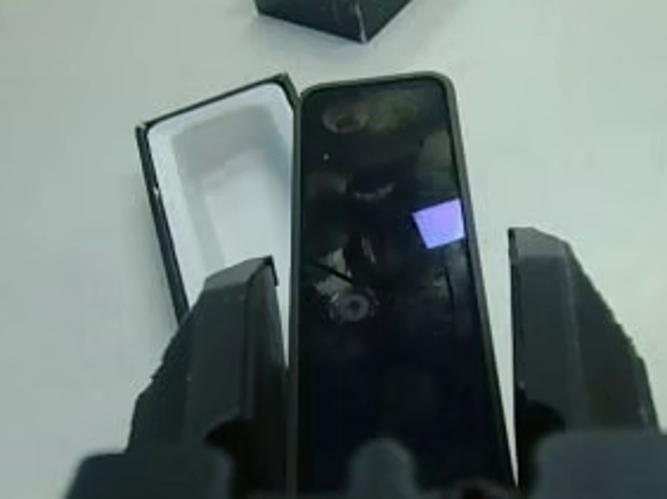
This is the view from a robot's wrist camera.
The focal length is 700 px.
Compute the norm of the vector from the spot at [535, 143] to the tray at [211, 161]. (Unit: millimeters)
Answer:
97 millimeters
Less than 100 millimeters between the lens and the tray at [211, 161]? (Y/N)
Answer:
N
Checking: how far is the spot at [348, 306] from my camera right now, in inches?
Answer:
It's about 4.1 inches away.
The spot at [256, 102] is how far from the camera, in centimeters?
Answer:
21.2 centimeters or so.
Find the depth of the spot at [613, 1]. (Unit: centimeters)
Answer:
Close to 24.7 centimeters.
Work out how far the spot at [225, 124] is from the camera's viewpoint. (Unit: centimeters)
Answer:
Estimated at 21.3 centimeters.
